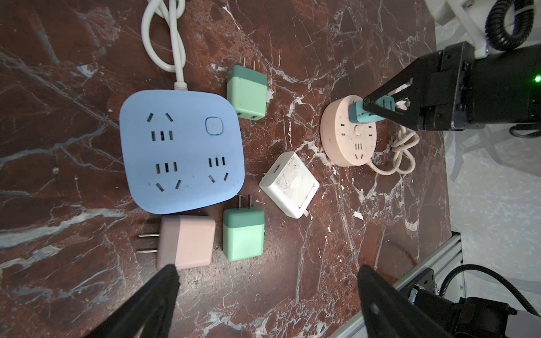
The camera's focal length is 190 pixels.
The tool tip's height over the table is 12.7 cm.
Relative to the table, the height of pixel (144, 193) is 3.0 cm.
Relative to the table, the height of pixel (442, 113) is 14.2 cm.
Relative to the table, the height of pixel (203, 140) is 3.1 cm.
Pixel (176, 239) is 2.7 cm above the table.
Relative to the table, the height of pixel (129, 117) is 3.0 cm.
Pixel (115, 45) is 0.0 cm above the table.
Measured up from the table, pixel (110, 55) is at 0.0 cm.
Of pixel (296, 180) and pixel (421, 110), pixel (296, 180) is lower.
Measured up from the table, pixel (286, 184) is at 3.1 cm.
